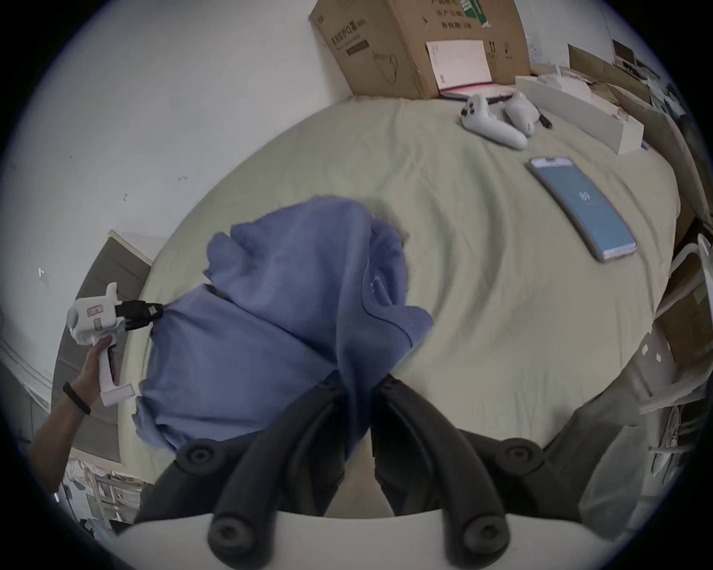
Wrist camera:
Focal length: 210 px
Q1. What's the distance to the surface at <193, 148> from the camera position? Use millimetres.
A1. About 660 mm

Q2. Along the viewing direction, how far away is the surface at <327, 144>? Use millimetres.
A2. About 395 mm

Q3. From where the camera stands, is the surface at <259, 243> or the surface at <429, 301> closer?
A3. The surface at <429, 301>

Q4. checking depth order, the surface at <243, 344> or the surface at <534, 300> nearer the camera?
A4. The surface at <534, 300>

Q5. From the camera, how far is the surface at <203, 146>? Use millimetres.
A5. About 676 mm

